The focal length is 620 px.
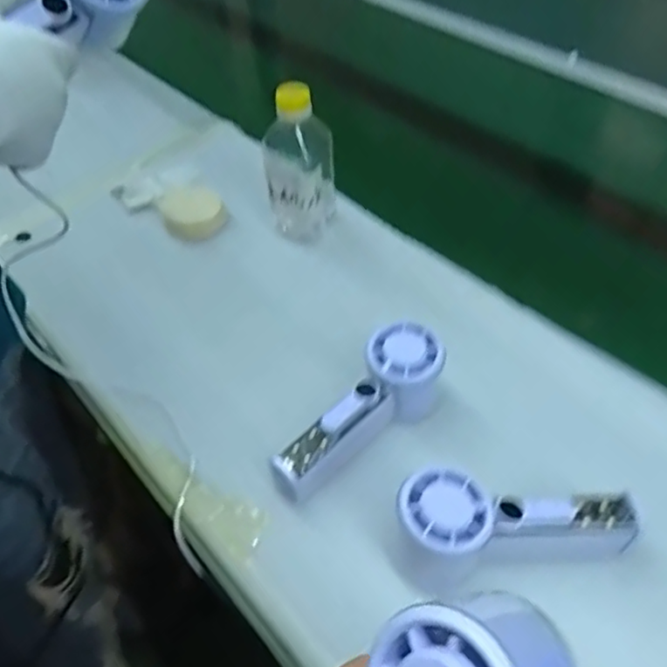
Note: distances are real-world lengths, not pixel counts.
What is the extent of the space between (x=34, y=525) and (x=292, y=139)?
1.289 ft

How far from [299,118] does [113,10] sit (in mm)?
183

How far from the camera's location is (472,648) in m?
0.201

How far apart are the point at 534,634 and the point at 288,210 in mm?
455

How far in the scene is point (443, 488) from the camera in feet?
1.247

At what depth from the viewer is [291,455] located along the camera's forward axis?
17.05 inches

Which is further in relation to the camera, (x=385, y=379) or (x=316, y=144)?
(x=316, y=144)

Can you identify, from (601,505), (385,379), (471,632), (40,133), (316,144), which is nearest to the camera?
(471,632)

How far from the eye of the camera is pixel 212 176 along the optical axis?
72.5cm

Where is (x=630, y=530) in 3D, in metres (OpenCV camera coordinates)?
(0.185, 0.123, 0.388)

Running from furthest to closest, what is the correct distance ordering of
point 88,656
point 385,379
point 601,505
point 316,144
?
point 88,656 → point 316,144 → point 385,379 → point 601,505

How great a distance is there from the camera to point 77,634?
2.005ft

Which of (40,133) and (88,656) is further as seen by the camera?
(88,656)

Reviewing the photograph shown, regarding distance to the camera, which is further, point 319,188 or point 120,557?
point 120,557

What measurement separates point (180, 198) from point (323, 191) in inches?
6.42

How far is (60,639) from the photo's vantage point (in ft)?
1.982

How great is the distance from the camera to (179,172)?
709 mm

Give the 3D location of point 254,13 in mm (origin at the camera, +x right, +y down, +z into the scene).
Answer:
(-162, -656, 1277)

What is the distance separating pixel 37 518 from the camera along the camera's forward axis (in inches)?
19.98

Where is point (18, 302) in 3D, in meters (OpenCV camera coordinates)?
(-0.256, -0.025, 0.507)

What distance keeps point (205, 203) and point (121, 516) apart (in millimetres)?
620

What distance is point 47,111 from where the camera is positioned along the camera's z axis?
358 mm
